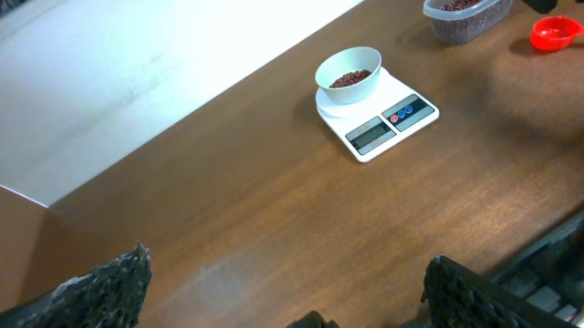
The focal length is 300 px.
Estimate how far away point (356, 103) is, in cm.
52.3
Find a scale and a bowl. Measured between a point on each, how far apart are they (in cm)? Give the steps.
Scale: at (371, 123), depth ≈ 50.7 cm
Bowl: at (359, 58), depth ≈ 55.9 cm
Gap across the image ≈ 13.0 cm
Depth gap = 55.9 - 50.7 = 5.2 cm
Total distance = √(gap across the image² + depth gap²) = √(13.0² + 5.2²) = 14.0 cm
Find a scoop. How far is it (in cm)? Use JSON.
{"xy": [557, 31], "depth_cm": 48.2}
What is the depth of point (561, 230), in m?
0.306
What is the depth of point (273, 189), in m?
0.528
